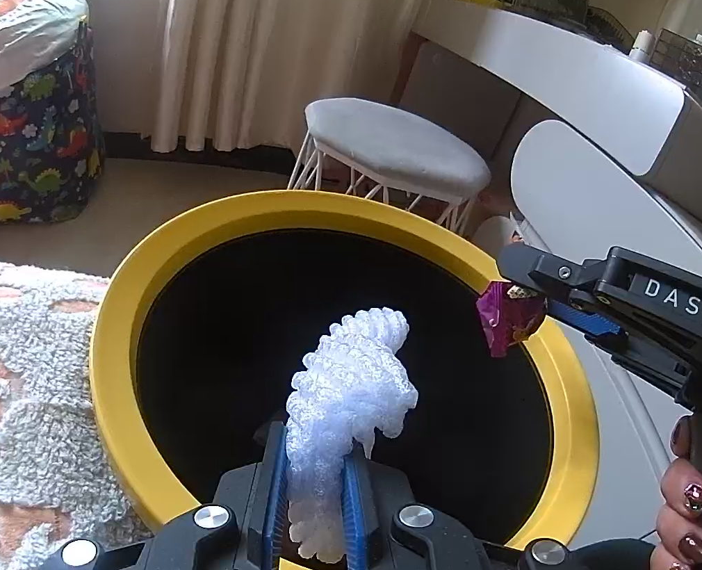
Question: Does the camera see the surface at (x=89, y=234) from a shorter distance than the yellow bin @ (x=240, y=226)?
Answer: No

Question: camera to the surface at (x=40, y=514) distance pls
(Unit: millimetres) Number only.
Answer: 117

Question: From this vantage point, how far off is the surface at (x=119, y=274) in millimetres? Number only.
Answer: 184

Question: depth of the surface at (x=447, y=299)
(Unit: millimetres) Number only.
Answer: 305

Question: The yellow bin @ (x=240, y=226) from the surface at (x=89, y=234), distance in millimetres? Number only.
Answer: 898

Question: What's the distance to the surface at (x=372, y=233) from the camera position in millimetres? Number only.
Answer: 306

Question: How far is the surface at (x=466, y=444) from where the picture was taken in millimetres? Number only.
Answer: 256

